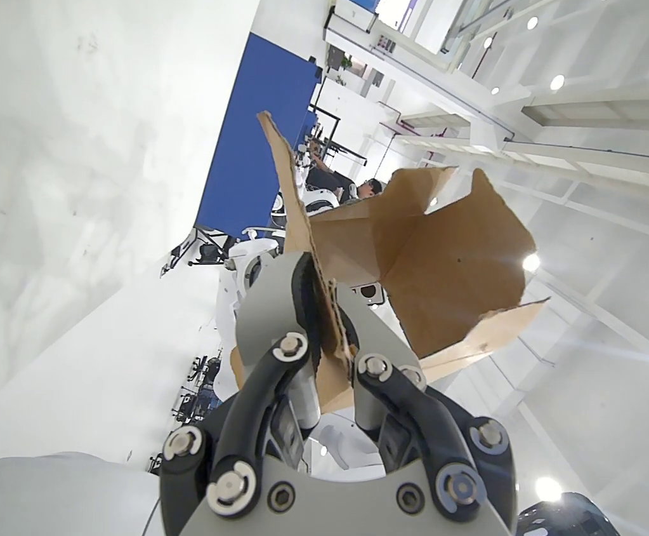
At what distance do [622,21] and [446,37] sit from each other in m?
3.016

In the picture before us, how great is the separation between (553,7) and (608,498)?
25.487 ft

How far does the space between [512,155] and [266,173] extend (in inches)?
240.87

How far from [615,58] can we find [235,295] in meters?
6.111

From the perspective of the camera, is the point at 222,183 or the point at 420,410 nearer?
the point at 420,410

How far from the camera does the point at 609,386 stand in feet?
10.606

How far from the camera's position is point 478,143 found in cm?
596.0

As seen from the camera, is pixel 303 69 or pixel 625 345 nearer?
pixel 303 69

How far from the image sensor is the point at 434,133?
829.8 centimetres

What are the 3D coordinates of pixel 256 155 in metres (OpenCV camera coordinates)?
(-0.222, -0.369, 1.028)

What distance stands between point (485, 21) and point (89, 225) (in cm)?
834.0

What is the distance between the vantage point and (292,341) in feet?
0.291

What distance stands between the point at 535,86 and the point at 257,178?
260.37 inches

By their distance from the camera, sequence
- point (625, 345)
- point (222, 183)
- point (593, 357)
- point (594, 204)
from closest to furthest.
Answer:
point (222, 183), point (625, 345), point (593, 357), point (594, 204)

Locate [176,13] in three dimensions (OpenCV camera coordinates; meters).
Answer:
(-0.156, -0.267, 0.325)

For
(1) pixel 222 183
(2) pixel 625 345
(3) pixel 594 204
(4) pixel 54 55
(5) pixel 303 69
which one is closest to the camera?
(4) pixel 54 55

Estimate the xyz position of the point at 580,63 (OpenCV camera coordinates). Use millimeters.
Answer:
(3963, -3216, 4347)

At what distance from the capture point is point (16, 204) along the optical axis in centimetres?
21.7

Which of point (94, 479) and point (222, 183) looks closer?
point (94, 479)

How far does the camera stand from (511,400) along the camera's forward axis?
4.450 m

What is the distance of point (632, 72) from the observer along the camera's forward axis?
136.20 inches

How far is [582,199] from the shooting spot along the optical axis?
435.5 cm

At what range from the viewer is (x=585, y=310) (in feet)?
12.359
